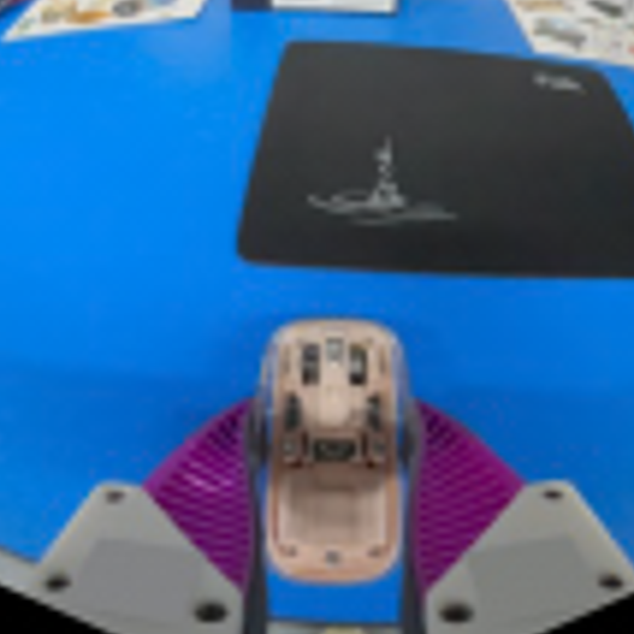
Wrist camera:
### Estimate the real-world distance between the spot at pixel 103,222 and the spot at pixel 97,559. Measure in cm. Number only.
22.3

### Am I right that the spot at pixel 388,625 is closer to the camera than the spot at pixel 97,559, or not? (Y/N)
N

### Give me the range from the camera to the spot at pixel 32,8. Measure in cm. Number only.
41.6

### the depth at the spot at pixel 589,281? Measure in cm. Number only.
24.5

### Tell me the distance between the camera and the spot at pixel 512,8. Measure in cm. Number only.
39.4

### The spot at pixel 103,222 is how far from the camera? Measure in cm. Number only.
26.8

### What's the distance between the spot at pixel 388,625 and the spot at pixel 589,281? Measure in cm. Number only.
19.2

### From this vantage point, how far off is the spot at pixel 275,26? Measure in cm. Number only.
37.2

